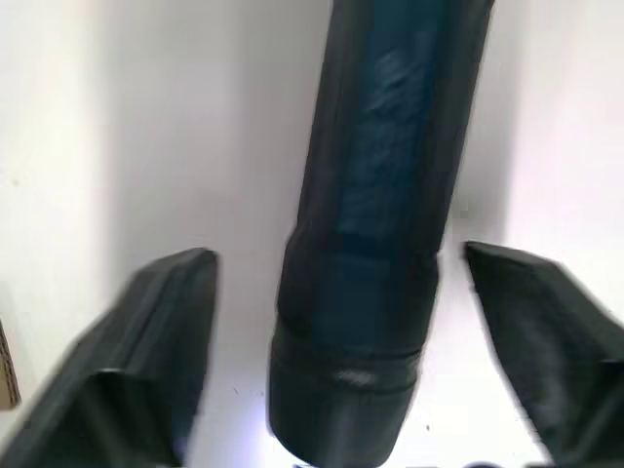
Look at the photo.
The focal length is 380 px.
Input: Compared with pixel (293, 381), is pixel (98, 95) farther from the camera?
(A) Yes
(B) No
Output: A
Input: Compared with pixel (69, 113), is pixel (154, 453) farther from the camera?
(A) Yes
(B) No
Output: B
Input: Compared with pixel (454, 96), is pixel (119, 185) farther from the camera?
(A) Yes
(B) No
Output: A
